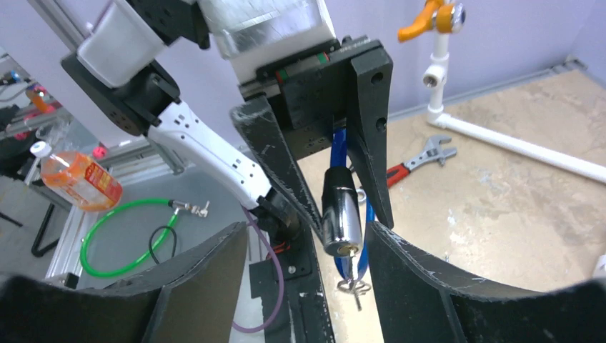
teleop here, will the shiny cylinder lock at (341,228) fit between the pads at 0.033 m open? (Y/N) Y
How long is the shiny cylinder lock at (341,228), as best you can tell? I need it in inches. 2.4
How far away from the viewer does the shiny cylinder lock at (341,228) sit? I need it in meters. 0.186
